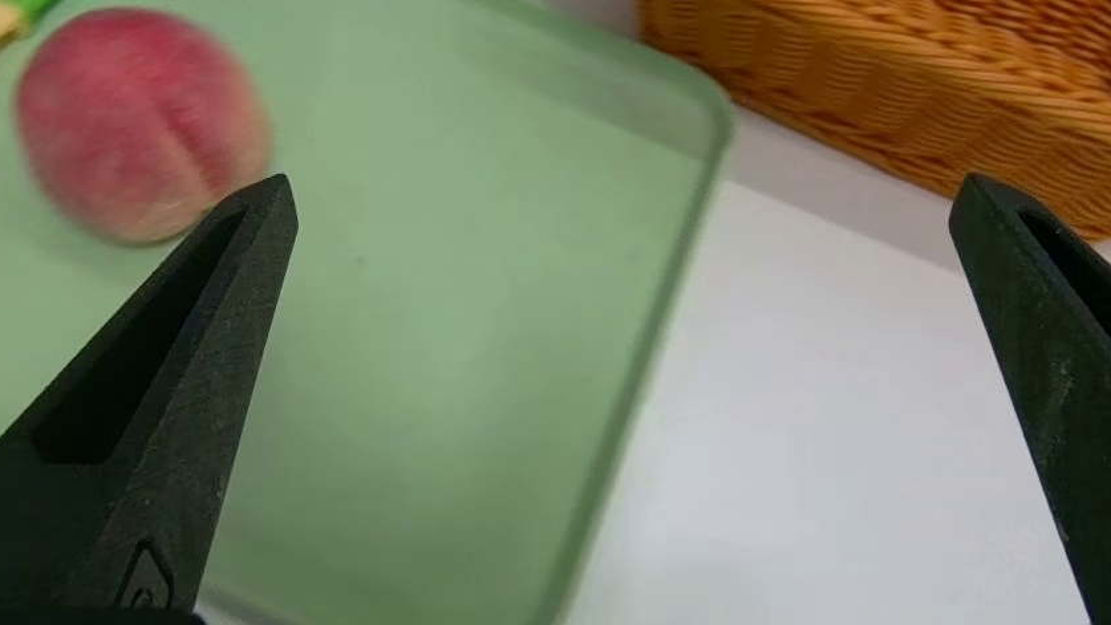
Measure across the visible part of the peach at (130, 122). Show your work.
Physical size ≈ 6.8 cm
Edges: (40, 185), (229, 54)
Size in pixels = √((229 − 40)² + (185 − 54)²) = 230 px
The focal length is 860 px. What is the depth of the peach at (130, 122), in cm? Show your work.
Distance = focal length × physical size / size in pixels = 860 × 6.8 / 230 = 25.4 cm
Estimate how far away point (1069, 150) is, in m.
0.32
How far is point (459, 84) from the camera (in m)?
0.36
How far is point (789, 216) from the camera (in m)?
0.36
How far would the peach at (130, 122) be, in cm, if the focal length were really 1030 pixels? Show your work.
Distance = focal length × physical size / size in pixels = 1030 × 6.8 / 230 = 30.5 cm
